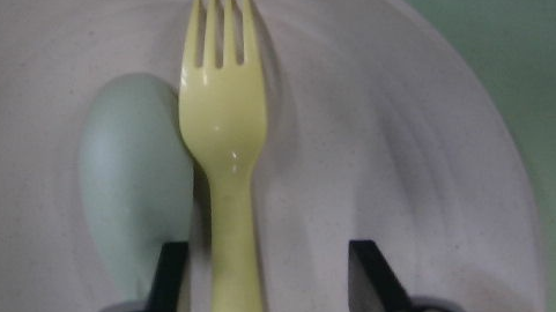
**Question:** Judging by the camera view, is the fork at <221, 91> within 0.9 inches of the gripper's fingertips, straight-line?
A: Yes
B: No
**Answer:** B

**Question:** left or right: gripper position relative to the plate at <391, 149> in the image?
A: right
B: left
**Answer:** B

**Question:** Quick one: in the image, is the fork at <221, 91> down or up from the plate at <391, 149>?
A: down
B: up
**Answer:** B

